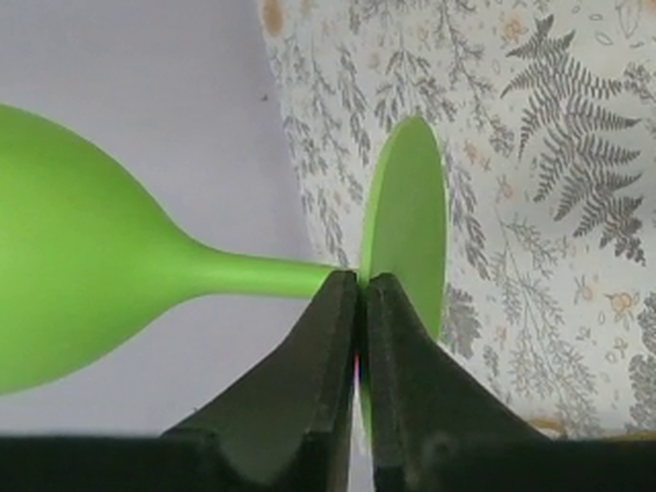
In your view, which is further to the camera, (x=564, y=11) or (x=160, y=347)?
(x=160, y=347)

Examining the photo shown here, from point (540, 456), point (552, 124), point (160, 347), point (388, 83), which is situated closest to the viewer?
point (540, 456)

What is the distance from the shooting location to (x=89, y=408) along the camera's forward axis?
717 mm

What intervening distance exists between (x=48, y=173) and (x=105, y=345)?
4.2 centimetres

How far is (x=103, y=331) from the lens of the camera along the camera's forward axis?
0.608 ft

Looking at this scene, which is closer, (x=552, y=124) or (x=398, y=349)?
(x=398, y=349)

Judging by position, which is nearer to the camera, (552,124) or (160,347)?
(552,124)

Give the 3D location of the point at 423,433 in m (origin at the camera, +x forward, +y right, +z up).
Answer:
(0.076, 0.009, -0.017)

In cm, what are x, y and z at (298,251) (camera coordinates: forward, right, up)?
(82.1, -2.9, -0.4)

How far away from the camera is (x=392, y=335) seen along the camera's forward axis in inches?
4.23

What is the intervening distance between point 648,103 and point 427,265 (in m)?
0.289

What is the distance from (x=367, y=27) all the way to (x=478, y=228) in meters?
0.191

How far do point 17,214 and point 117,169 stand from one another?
29mm

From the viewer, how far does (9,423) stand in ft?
2.258

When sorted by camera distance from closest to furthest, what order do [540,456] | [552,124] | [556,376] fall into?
[540,456]
[552,124]
[556,376]

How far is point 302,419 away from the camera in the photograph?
0.269 feet

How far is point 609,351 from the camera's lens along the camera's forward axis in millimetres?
487

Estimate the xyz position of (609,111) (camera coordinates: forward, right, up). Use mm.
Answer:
(442, 161, 77)

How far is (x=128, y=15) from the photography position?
75.7 centimetres

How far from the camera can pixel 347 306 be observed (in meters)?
0.121

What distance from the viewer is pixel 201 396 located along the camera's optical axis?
2.508 feet

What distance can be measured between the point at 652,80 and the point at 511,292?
0.629ft

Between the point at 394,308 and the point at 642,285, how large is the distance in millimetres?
377
